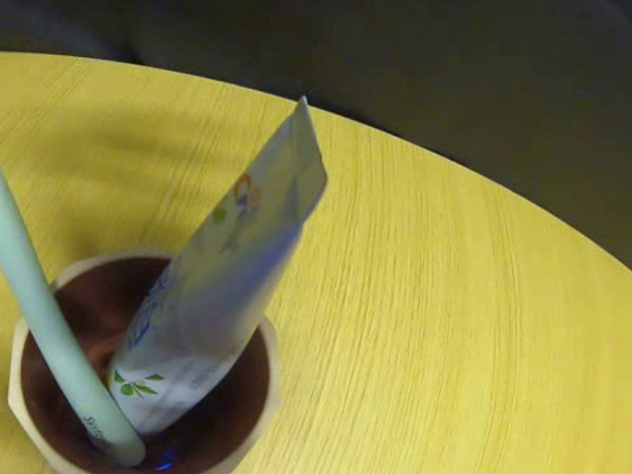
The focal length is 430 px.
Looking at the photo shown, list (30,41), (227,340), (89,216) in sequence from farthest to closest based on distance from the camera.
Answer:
(30,41), (89,216), (227,340)

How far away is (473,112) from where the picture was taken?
0.313m

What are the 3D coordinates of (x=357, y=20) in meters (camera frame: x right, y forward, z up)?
(0.044, 0.250, 0.160)

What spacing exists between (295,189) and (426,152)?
34.4 cm

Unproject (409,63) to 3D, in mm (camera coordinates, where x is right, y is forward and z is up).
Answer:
(80, 280, 139)

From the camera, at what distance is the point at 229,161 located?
0.301 metres

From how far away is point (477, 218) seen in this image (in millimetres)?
364

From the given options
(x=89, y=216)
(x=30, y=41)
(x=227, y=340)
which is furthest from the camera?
(x=30, y=41)

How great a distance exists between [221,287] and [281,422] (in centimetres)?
15.9

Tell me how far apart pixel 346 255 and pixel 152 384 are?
200mm

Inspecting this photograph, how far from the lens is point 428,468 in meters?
0.222

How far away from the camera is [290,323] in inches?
9.58

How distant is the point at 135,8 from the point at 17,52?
0.546 feet

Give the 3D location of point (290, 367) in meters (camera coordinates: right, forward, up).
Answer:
(-0.011, 0.227, -0.081)

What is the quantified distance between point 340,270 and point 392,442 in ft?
0.411

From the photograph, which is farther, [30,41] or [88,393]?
[30,41]

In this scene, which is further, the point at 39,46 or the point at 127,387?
the point at 39,46

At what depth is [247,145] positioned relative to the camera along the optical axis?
0.317 meters

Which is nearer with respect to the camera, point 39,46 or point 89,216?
point 89,216

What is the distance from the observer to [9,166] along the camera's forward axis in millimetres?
236

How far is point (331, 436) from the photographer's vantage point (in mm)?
212

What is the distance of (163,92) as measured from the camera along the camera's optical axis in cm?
32.5

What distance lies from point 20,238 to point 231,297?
52 mm
